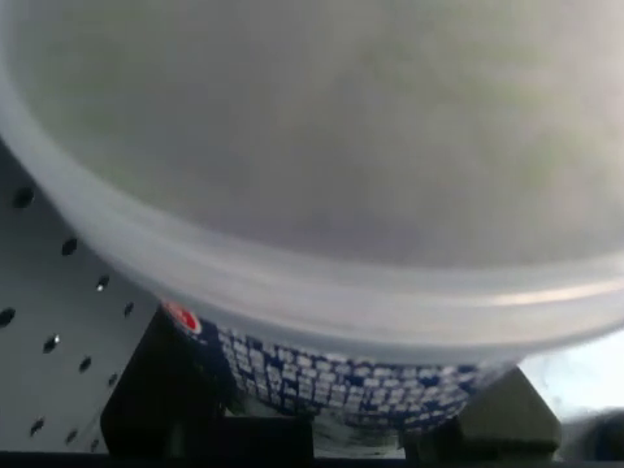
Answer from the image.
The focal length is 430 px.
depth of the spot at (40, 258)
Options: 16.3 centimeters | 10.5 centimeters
10.5 centimeters
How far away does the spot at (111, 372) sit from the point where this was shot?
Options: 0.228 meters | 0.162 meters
0.162 meters
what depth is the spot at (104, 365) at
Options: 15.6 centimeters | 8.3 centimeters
15.6 centimeters
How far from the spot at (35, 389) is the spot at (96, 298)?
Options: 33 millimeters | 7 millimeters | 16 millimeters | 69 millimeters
33 millimeters
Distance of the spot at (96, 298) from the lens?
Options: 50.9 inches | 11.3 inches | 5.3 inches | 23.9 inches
5.3 inches
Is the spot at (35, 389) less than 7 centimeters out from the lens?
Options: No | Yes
No
